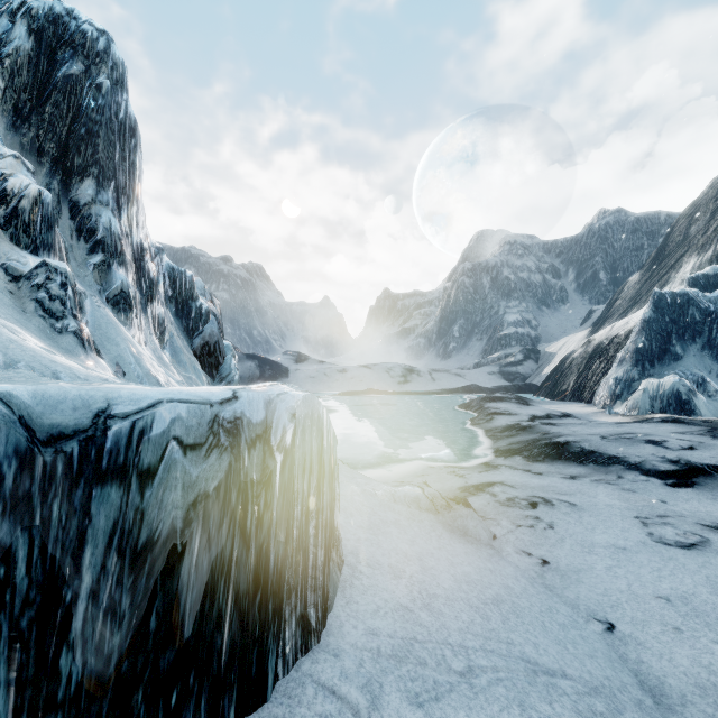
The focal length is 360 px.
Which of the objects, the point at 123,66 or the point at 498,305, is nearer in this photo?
the point at 123,66

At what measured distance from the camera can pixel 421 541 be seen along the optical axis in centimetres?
476

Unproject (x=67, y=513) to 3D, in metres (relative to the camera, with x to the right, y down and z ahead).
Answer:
(-0.88, 0.46, 1.08)

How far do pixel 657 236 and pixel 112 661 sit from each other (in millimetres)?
81516

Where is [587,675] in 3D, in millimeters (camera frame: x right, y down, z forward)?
(1873, 2600, 2945)

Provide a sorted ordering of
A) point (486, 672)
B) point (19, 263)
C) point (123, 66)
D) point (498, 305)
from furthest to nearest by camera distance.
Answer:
1. point (498, 305)
2. point (123, 66)
3. point (19, 263)
4. point (486, 672)

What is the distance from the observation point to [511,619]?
3.41 metres

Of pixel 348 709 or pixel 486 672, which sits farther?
pixel 486 672

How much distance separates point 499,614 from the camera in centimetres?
345

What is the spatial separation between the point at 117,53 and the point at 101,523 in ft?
30.5

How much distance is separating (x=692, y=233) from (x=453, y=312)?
37.3 meters

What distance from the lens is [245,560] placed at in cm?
153

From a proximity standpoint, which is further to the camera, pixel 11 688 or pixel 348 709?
pixel 348 709

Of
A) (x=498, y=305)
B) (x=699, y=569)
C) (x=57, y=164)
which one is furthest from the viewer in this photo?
(x=498, y=305)

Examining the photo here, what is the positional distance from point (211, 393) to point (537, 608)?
4.20 m

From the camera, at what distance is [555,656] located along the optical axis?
305 cm

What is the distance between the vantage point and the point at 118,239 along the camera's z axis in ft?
20.1

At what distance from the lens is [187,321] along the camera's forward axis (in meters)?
8.78

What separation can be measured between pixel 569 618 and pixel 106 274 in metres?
7.69

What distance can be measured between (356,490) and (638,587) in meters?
3.97

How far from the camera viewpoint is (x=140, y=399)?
1.38 m

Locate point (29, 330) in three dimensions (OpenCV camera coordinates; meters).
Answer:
(-2.97, -0.26, 3.24)

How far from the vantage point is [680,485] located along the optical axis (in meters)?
8.20
